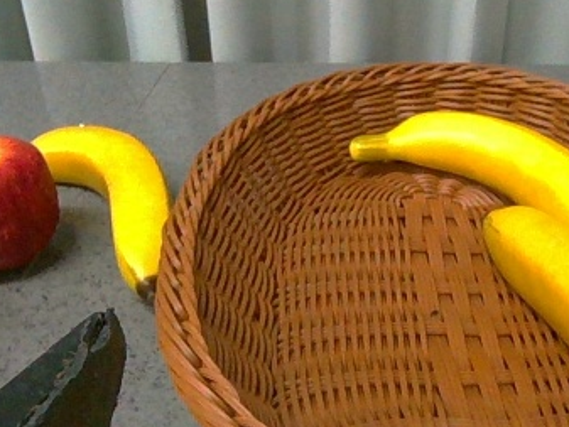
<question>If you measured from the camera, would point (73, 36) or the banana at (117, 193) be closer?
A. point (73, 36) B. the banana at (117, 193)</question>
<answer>B.</answer>
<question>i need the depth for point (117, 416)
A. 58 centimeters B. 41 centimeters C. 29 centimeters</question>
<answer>C.</answer>
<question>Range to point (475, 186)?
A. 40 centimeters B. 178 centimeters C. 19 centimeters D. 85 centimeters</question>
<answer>A.</answer>
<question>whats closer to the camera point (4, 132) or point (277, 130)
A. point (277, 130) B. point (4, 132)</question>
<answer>A.</answer>
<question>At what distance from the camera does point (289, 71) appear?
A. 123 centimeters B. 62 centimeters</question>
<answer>B.</answer>
